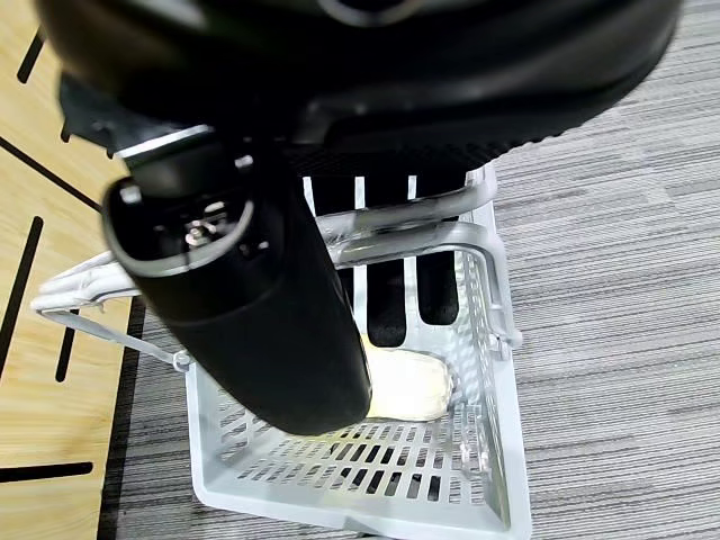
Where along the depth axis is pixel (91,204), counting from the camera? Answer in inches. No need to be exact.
25

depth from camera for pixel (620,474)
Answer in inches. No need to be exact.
19

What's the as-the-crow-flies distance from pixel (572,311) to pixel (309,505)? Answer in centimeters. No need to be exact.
52

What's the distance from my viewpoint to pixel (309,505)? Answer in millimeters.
285

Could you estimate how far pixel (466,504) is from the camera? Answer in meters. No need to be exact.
0.26

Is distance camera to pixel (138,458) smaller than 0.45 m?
No

